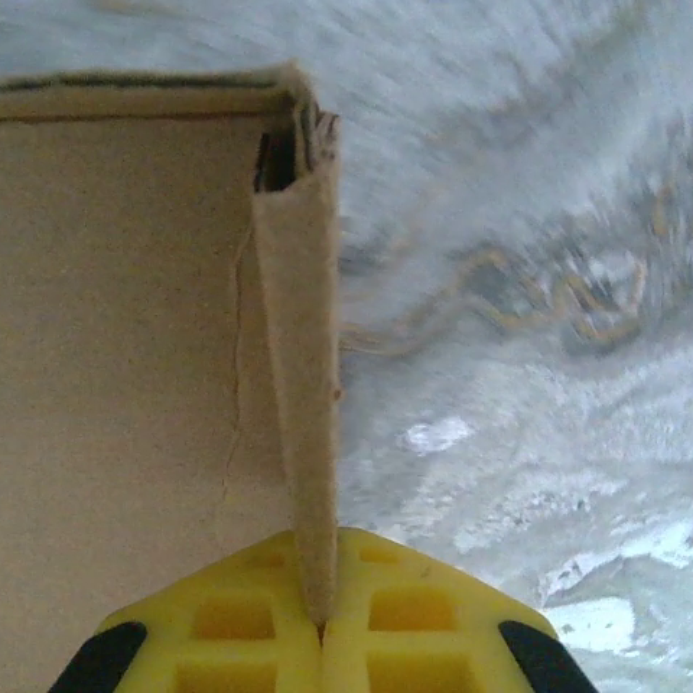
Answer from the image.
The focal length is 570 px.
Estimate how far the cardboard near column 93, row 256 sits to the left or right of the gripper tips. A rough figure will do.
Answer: 4cm left or so.
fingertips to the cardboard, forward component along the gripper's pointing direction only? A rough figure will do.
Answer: 3cm forward.
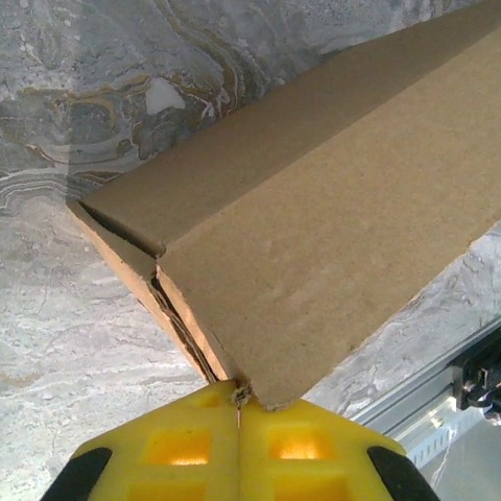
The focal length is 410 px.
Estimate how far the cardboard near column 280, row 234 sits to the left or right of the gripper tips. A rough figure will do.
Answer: 1cm right or so.
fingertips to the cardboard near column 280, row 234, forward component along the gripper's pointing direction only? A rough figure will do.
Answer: 1cm forward.
